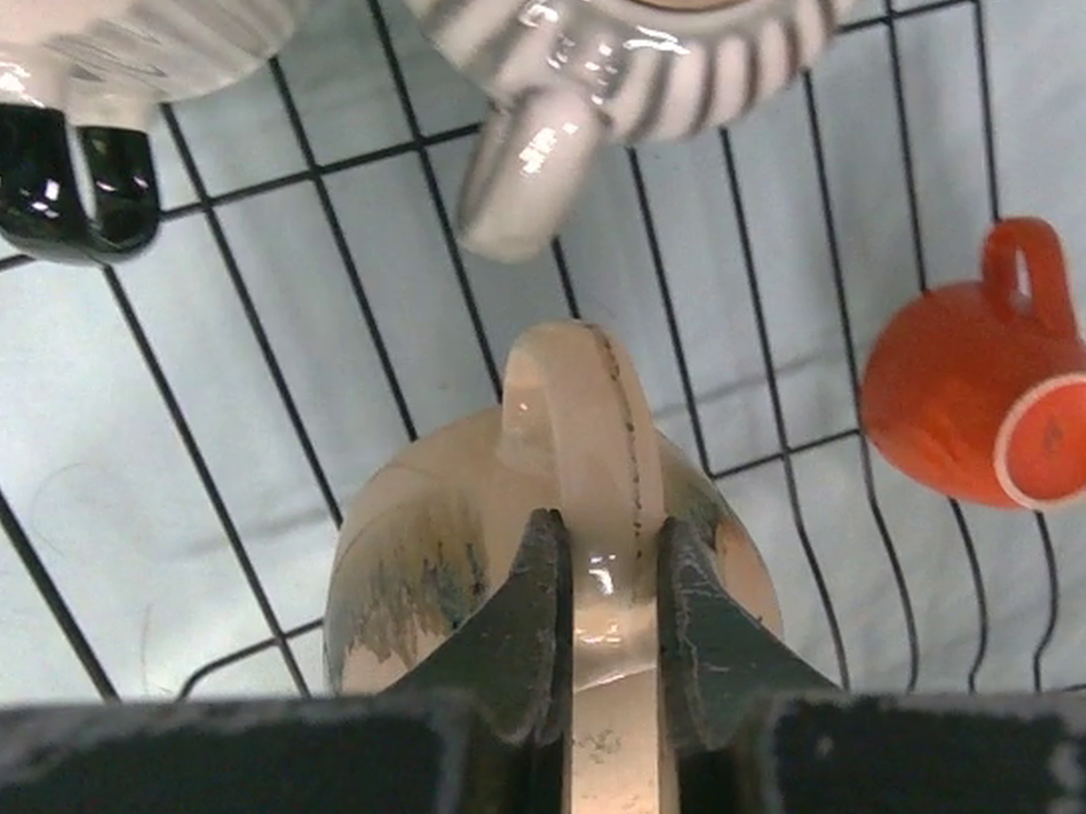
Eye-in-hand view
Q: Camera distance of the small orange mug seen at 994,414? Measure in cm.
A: 21.9 centimeters
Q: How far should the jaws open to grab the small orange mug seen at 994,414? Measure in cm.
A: 6.6 centimeters
